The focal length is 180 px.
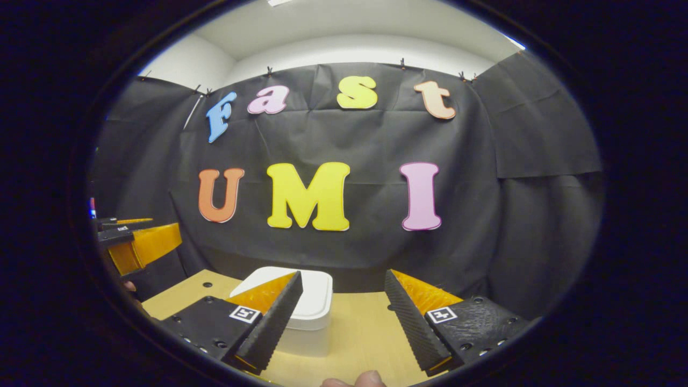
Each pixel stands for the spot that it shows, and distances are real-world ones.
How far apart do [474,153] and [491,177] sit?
0.494ft

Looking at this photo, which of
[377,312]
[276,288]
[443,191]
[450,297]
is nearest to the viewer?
[450,297]

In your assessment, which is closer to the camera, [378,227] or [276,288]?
[276,288]

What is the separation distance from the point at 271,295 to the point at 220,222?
0.75 meters

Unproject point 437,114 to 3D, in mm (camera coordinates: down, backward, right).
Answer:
(-440, -610, 417)

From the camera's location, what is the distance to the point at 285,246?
0.64 meters

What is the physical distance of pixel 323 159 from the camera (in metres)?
0.66

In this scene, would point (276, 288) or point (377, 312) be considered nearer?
point (276, 288)

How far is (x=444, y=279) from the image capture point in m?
0.61

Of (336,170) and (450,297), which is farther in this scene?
(336,170)

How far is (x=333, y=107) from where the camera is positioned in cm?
67.0

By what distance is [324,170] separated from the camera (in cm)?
64.9

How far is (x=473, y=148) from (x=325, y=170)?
67.7 cm

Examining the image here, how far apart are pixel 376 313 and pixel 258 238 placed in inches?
22.75

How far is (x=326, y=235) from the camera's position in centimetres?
63.9

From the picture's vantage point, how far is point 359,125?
2.173 ft

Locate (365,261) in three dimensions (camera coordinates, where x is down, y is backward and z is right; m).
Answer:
(0.273, -0.626, 0.076)

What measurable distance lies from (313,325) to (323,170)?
57.2cm

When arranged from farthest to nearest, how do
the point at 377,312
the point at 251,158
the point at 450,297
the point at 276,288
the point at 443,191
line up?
the point at 251,158, the point at 443,191, the point at 377,312, the point at 276,288, the point at 450,297

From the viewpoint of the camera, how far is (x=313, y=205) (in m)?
0.64

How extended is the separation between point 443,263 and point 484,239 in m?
0.23

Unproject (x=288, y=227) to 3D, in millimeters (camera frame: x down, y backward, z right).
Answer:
(123, -642, -224)

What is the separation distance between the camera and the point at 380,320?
454mm
